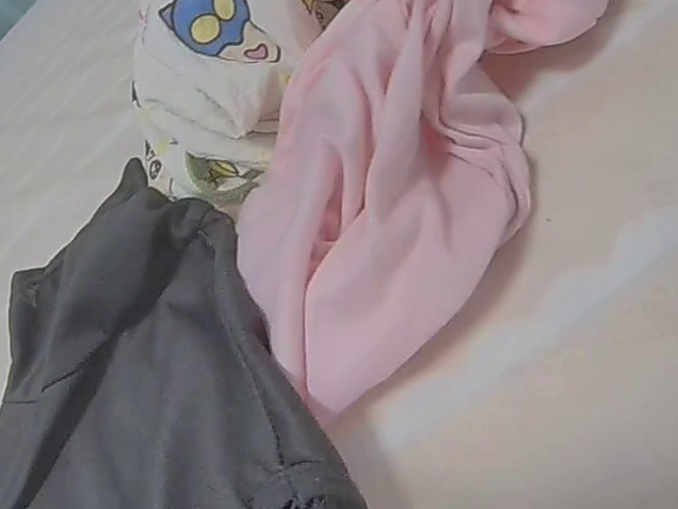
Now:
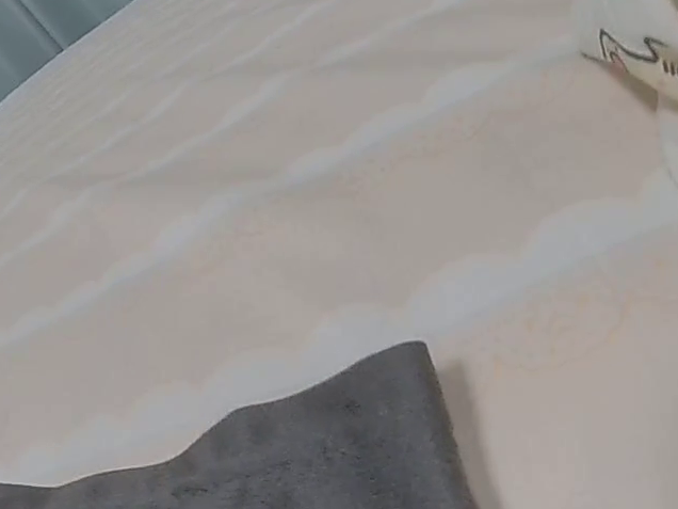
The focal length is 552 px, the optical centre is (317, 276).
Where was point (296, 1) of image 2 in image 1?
[80, 66]
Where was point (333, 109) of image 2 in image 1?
[84, 141]
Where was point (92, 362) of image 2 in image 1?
[7, 277]
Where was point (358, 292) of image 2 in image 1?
[83, 215]
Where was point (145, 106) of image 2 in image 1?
[11, 150]
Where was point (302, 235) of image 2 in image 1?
[70, 201]
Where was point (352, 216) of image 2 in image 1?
[84, 189]
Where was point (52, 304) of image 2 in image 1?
out of view
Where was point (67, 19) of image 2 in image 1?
out of view
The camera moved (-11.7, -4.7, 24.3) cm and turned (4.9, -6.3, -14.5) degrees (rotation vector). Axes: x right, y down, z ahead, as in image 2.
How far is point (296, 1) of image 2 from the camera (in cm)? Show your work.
In image 1: (80, 66)
Lens distortion: too large to triangulate
Estimated depth ≈ 32.1 cm
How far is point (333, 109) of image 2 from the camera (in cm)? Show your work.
In image 1: (84, 141)
Lens distortion: too large to triangulate
Estimated depth ≈ 19.9 cm
